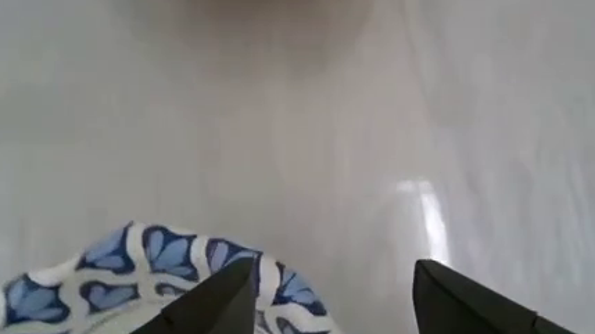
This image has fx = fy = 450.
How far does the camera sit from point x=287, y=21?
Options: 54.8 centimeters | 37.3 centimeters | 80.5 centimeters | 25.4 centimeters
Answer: 25.4 centimeters
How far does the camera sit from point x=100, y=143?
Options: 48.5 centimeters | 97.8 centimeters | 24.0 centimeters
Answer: 24.0 centimeters
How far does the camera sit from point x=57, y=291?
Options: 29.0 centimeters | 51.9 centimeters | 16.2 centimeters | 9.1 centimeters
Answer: 16.2 centimeters
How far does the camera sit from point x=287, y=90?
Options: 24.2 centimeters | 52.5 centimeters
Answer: 24.2 centimeters
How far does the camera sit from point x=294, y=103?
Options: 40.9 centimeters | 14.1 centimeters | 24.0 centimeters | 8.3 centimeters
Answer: 24.0 centimeters
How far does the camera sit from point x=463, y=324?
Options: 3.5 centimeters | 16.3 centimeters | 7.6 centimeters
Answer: 7.6 centimeters
